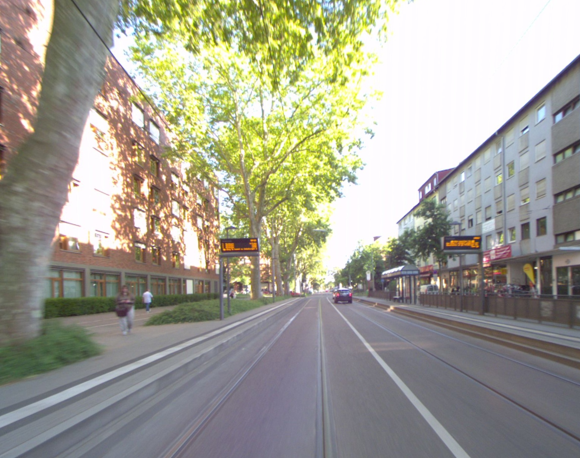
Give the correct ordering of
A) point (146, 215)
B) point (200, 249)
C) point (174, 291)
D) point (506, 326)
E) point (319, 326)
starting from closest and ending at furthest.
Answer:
1. point (506, 326)
2. point (319, 326)
3. point (146, 215)
4. point (174, 291)
5. point (200, 249)

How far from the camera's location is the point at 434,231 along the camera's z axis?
34929 millimetres

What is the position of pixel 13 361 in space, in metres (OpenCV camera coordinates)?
(-4.21, 2.04, 5.30)

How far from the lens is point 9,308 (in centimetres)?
560

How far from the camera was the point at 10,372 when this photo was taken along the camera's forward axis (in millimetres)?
5069

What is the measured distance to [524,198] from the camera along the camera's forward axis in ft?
88.4

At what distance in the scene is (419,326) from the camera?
13.7 metres

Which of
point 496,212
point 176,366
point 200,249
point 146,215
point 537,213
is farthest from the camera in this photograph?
point 200,249

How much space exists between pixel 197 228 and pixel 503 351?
147 feet

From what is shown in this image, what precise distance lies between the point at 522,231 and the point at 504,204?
3.90 meters

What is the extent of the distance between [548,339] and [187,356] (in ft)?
28.0

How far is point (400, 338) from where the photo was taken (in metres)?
10.6

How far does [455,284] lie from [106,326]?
3758 cm

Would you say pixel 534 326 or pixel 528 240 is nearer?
pixel 534 326

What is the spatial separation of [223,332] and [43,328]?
5.31 meters

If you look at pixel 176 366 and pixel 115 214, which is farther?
pixel 115 214

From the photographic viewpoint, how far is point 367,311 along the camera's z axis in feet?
76.5

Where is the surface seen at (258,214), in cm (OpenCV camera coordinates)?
(-257, -99, 2991)

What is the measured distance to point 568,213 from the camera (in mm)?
21548

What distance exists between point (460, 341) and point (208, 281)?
1799 inches

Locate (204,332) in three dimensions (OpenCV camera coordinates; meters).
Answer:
(-2.87, 3.49, 11.39)

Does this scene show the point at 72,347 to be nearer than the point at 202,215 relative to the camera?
Yes

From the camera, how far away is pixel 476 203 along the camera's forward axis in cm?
3528
